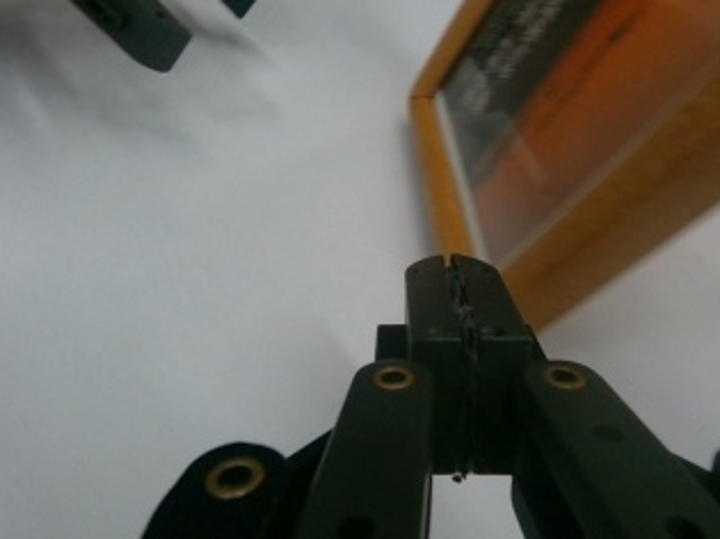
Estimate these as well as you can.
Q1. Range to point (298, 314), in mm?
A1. 169 millimetres

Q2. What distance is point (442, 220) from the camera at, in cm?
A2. 16.5 centimetres

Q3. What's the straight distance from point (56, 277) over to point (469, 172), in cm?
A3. 14.6 centimetres

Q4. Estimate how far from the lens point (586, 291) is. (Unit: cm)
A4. 12.1 centimetres

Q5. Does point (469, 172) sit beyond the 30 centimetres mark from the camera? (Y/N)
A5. N

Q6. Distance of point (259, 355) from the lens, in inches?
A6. 6.3 inches

